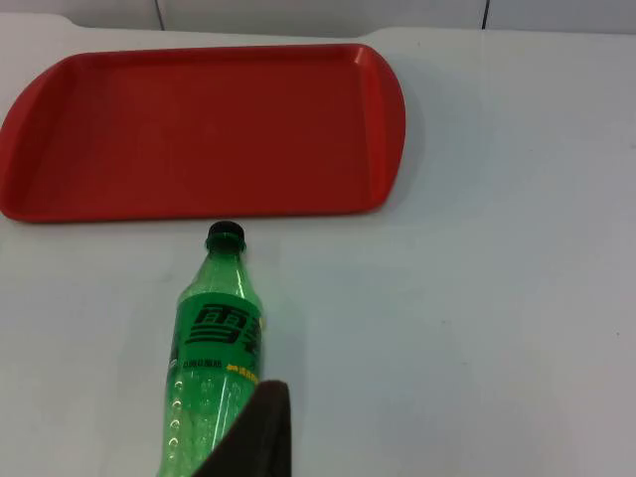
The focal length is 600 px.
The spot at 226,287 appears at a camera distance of 42.1 centimeters.
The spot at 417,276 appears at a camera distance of 48.6 centimeters.
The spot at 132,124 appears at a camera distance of 62.9 centimeters.
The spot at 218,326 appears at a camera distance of 39.4 centimeters.
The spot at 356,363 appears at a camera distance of 43.7 centimeters.
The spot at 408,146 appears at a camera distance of 59.2 centimeters.
